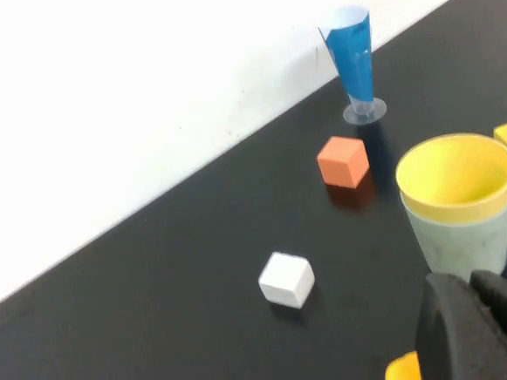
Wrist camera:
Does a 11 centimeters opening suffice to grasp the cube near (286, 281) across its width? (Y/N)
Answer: Y.
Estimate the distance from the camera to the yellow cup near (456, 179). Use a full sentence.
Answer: Seen from the camera, the yellow cup near (456, 179) lies at a depth of 40.0 centimeters.
